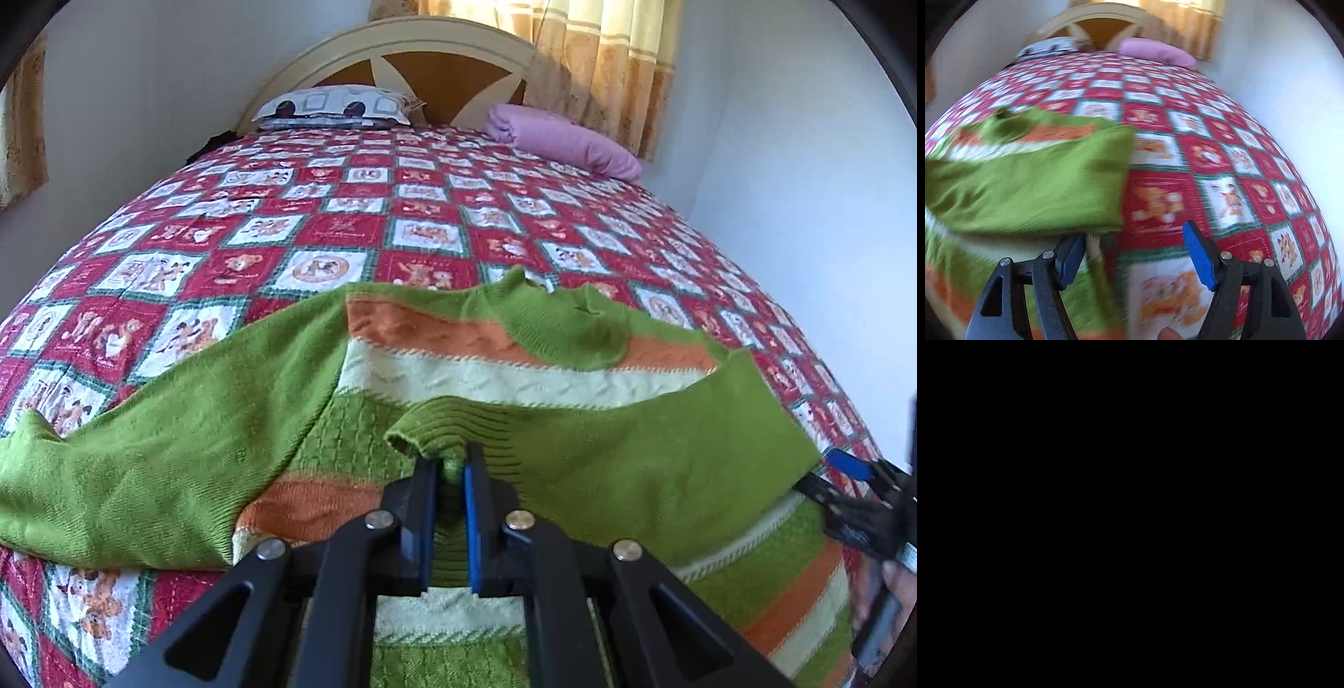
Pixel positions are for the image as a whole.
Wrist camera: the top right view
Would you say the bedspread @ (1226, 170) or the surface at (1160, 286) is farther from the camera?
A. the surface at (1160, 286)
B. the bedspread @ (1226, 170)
B
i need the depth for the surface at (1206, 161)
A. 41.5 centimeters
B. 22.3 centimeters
B
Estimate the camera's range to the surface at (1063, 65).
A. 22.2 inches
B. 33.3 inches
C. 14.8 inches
A
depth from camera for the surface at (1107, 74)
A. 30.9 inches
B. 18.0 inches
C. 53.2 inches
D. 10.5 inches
B
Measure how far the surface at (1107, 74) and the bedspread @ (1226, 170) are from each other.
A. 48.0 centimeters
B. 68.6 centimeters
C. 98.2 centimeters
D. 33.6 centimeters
A
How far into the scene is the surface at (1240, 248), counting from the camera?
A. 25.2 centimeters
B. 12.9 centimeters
B
